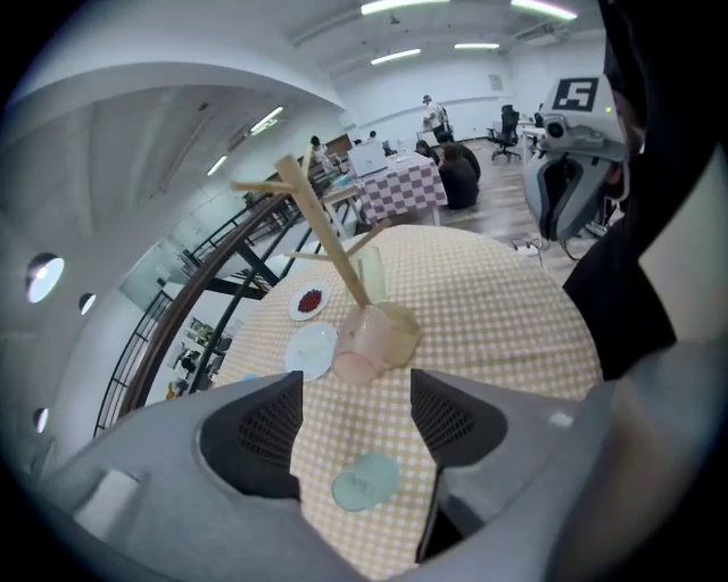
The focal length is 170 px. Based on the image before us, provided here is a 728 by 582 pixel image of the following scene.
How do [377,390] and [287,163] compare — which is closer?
[287,163]

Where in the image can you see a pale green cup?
[367,481]

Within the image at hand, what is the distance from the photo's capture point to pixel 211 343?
62.5 cm

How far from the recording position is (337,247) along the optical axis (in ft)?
0.657

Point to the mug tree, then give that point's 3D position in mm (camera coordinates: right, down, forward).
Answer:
(331, 256), at (-33, -39, 205)

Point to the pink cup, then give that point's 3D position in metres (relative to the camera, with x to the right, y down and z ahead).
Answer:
[362,348], at (0.004, 0.071, 0.196)

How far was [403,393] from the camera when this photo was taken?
0.272 metres

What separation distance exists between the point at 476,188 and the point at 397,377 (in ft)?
7.844

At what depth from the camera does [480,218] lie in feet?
5.458

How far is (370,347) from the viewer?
0.663 feet

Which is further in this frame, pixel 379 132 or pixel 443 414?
pixel 379 132

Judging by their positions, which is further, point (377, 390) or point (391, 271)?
point (391, 271)

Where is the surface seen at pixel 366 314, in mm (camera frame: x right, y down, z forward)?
(11, 38, 250)

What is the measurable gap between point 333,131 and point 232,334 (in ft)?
22.057

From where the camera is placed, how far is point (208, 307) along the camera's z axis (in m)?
3.251

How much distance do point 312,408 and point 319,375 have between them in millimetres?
72

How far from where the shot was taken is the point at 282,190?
13.1 centimetres

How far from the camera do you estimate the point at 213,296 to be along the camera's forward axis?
3203 millimetres

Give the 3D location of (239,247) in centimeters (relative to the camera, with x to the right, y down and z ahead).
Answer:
(-65.9, -22.8, 82.6)

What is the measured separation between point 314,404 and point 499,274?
0.505m
